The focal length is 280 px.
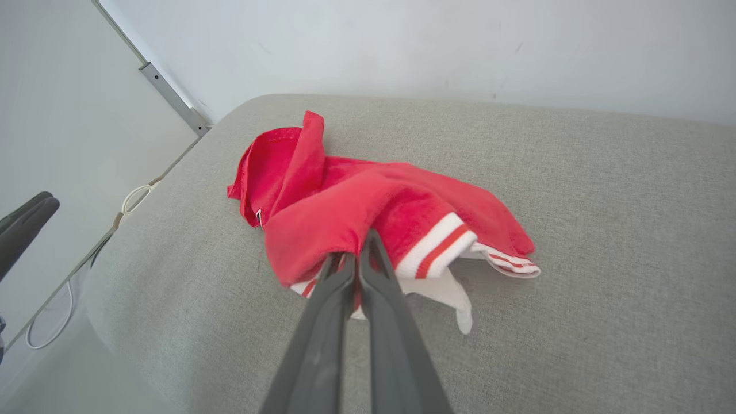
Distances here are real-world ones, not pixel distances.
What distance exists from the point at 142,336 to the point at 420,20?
2.011 feet

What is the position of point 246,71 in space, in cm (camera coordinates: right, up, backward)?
(-33.4, 37.7, -78.3)

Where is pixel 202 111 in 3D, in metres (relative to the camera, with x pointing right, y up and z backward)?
(-0.628, 0.362, -1.072)

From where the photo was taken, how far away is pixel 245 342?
270mm

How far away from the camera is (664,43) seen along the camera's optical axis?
361 millimetres

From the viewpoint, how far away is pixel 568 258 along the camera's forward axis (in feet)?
0.745

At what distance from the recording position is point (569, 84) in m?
0.462

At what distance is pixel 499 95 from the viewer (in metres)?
0.531

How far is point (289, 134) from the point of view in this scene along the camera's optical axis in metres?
0.373

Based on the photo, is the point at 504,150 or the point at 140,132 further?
the point at 140,132

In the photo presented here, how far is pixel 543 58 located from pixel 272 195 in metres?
0.473

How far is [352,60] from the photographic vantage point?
607mm

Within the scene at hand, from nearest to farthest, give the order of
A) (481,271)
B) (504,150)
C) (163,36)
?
(481,271), (504,150), (163,36)

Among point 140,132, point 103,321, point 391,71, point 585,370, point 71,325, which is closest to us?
point 585,370

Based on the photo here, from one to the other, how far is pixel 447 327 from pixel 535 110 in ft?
1.016

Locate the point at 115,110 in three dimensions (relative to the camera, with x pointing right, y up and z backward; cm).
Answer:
(-77.6, 29.6, -84.6)

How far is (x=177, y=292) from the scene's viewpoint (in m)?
0.330

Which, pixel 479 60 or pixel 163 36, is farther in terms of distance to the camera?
pixel 163 36

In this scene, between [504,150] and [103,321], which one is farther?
[103,321]

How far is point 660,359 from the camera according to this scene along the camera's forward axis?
176 millimetres

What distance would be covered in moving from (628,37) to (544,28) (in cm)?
11.2

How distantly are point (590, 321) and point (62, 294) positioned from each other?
3.894 feet

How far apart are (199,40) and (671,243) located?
1.017 meters
